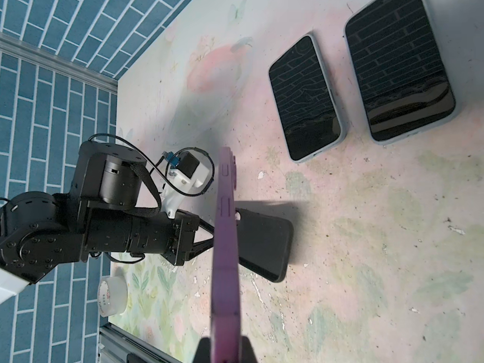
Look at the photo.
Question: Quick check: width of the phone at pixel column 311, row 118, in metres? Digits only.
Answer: 0.073

